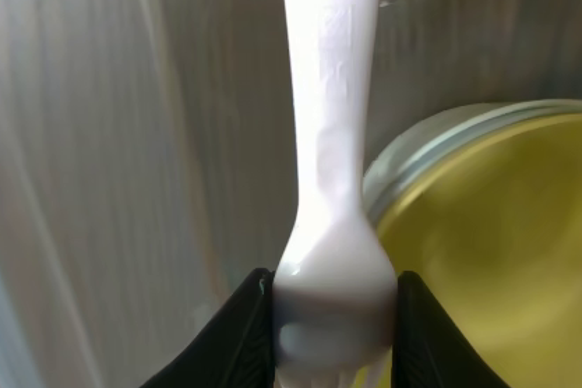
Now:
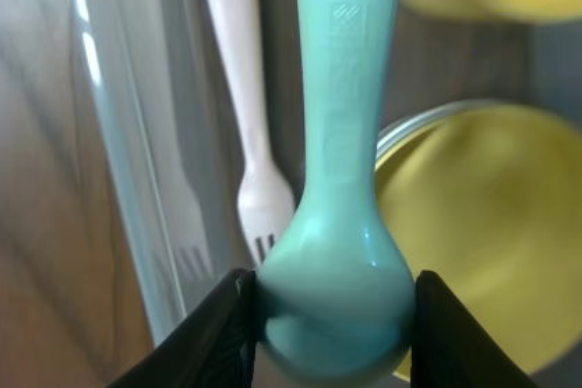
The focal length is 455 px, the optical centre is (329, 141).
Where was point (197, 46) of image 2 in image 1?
[139, 15]
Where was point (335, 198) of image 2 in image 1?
moved
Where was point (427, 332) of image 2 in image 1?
on the gripper
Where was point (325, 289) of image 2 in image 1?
moved
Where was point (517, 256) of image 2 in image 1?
[559, 300]
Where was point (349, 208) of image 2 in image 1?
moved
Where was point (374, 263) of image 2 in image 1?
moved
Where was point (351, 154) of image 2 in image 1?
moved
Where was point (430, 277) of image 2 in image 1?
on the gripper
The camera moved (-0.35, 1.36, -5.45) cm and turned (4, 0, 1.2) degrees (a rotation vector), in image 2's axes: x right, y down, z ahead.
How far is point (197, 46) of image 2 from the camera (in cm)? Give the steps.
In image 1: (139, 15)
Lens distortion: small
Without the rotation = (139, 15) rotated by (-4, 0, -1.2) degrees = (140, 53)
Disparity in x = 140 - 197 = -57 px
Pixels from centre = 140 - 329 = -189 px
Depth = (focal length * move right - pixels from centre * move ahead) / disparity = (455 * (-0.35) - (-189) * (-5.45)) / (-57) = (-159.25 - 1030.05) / (-57) = -1189.3 / (-57) = 20.9 cm
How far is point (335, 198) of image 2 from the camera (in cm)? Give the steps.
In image 1: it moved, so can't triangulate
Depth by eye ≈ 8.1 cm
